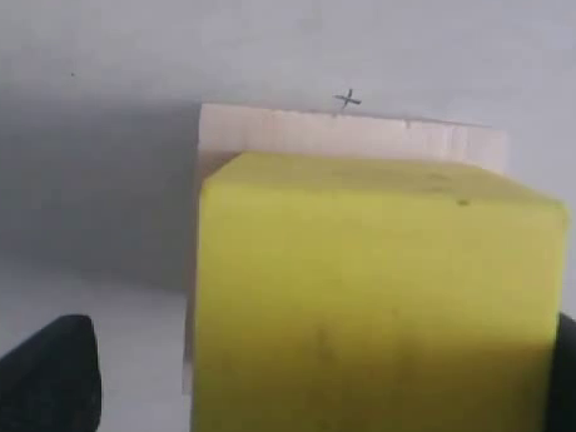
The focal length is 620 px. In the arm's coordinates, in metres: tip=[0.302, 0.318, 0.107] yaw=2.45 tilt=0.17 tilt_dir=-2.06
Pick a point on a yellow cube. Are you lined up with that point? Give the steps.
Yellow cube: pixel (378, 297)
Where the gripper would land: (307, 358)
Error right in the picture ≈ 0.011 m
Error up in the picture ≈ 0.020 m
Picture right, in the arm's axes = (cos(yaw), sin(yaw)) = (cos(2.45), sin(2.45)) = (-0.770, 0.638)
Picture up, in the arm's axes = (-sin(yaw), cos(yaw)) = (-0.638, -0.770)
Move = error right · picture right + error up · picture up = 0.011 · (-0.770, 0.638) + 0.020 · (-0.638, -0.770) = (-0.021, -0.008) m
New position = tip + move = (0.302, 0.318) + (-0.021, -0.008) = (0.281, 0.310) m
Distance to move = √((-0.021)² + (-0.008)²) = 0.022 m
Lined up (within 0.02 m)? 0.022 ≥ 0.02, so no
